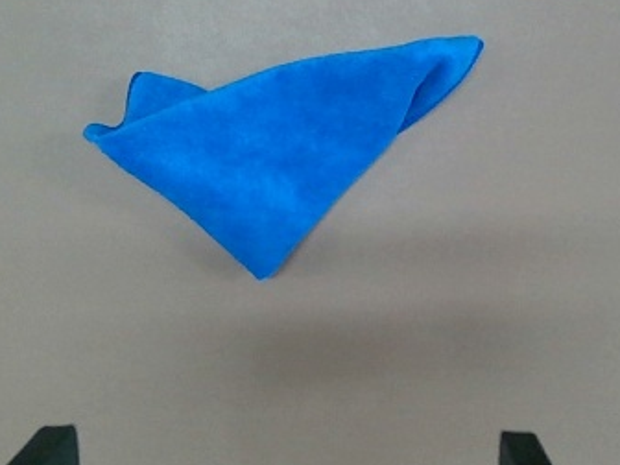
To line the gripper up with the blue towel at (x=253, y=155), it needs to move 2.0 in to the left.
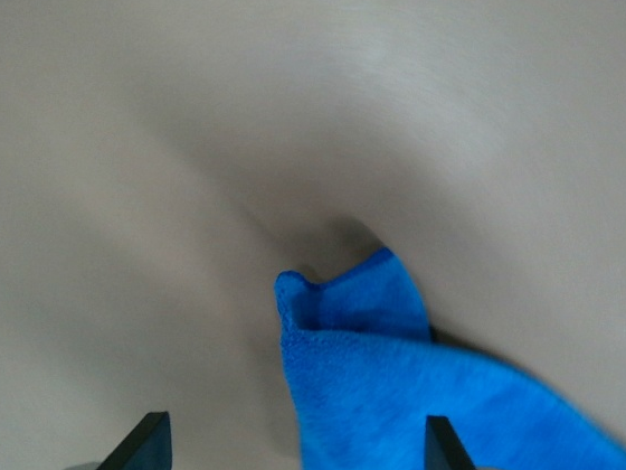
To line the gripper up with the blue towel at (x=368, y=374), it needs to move 1.2 in to the right.
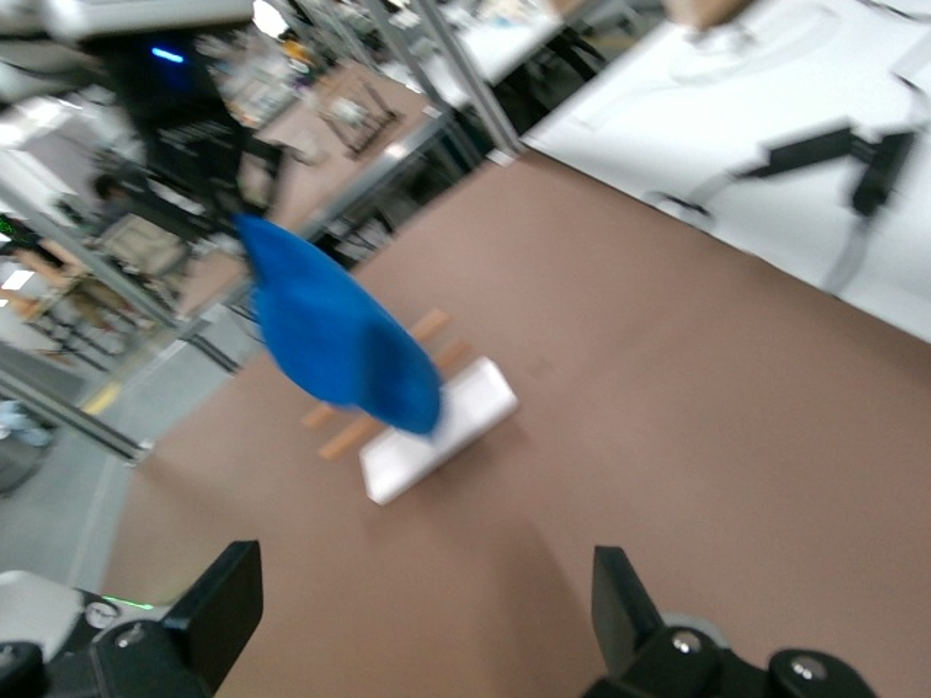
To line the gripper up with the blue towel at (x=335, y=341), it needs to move 3.3 in to the left.
